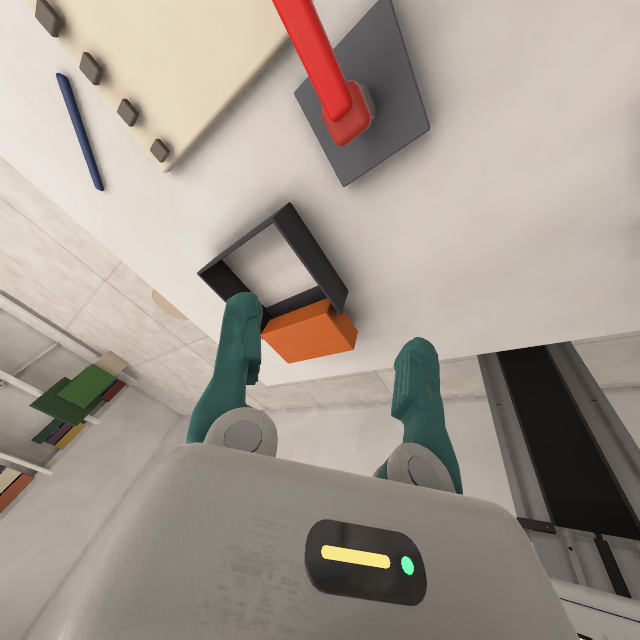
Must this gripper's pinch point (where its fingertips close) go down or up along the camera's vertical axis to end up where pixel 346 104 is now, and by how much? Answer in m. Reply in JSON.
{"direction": "up", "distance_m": 0.142}

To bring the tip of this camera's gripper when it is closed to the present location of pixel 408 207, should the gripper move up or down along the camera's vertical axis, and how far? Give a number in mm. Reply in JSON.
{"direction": "up", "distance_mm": 133}

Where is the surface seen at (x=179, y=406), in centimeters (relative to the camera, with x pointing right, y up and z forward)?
(-223.8, -137.8, 373.3)

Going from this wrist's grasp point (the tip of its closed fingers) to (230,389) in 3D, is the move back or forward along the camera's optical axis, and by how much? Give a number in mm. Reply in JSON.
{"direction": "back", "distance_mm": 51}

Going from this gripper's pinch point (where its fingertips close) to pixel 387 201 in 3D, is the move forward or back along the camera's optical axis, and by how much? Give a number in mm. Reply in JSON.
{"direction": "forward", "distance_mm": 142}

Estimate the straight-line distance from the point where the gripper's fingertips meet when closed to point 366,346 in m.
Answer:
0.330

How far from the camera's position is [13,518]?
251.3 centimetres

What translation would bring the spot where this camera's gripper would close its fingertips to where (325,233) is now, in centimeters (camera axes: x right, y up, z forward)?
(0.1, 12.1, 18.8)

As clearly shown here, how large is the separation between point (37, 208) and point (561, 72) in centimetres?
250.3

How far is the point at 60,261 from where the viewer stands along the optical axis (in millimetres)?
1877

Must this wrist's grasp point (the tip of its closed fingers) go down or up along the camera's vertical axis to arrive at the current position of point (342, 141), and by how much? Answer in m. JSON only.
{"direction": "up", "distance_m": 0.132}

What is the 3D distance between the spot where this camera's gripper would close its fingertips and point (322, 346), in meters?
0.252

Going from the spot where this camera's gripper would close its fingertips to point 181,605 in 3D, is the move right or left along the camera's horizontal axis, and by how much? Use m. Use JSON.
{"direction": "left", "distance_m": 0.023}

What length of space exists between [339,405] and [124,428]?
3330 mm

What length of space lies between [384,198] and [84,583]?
4.439 metres

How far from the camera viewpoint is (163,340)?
2.326 meters

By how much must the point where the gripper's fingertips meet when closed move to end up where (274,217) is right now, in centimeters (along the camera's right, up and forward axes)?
(-5.7, 11.9, 13.6)

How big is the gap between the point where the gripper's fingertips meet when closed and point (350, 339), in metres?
0.237

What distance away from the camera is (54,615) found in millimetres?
2375

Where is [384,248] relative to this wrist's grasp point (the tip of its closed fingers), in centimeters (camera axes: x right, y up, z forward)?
(7.7, 9.8, 18.0)
